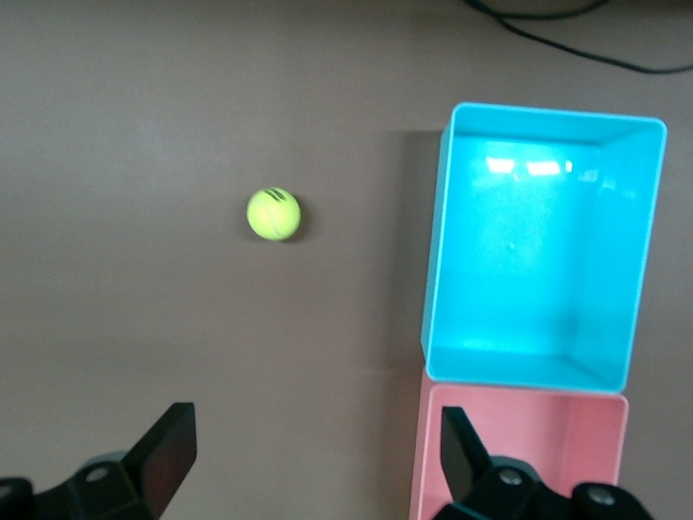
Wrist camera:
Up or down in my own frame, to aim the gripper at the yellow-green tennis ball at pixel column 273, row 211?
up
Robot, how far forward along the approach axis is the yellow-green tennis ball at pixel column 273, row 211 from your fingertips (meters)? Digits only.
0.366
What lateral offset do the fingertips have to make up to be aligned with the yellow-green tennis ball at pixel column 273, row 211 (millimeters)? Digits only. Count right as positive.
-79
